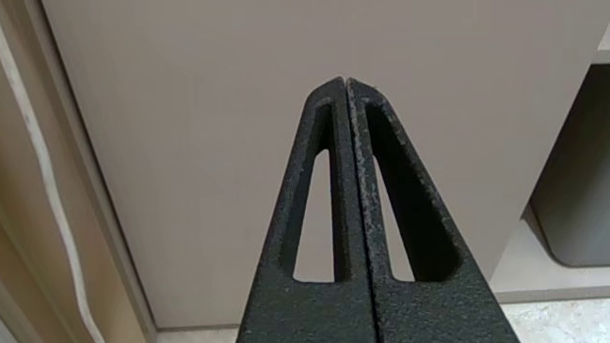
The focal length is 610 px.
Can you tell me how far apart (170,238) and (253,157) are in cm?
15.2

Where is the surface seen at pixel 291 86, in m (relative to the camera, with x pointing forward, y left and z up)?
(0.471, 0.011, 0.066)

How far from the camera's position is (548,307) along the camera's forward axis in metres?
0.84

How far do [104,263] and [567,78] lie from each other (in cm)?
44.2

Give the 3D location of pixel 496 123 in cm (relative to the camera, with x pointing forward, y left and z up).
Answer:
(52.4, -16.3, 4.2)

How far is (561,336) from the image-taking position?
2.667 ft

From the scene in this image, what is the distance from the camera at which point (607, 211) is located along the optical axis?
0.71 m

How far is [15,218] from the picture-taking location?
50.2 cm

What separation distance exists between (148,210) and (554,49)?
382mm

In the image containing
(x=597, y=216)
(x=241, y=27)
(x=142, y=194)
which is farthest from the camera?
(x=597, y=216)

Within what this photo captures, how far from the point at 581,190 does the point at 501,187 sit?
189 millimetres

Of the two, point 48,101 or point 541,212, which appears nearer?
point 48,101

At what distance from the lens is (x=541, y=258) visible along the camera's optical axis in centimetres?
83.7

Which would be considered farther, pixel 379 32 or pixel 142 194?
pixel 142 194

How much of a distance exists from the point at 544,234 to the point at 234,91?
0.55 meters

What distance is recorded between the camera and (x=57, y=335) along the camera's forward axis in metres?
0.62

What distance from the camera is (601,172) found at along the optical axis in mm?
682

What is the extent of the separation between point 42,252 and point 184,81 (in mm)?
222

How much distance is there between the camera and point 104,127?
0.49 m

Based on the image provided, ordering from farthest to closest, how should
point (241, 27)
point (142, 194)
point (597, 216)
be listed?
point (597, 216) > point (142, 194) > point (241, 27)

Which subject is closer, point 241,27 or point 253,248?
point 241,27

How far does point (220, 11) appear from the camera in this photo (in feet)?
1.34

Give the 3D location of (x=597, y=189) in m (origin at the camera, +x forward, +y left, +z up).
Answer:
(0.697, -0.329, -0.019)
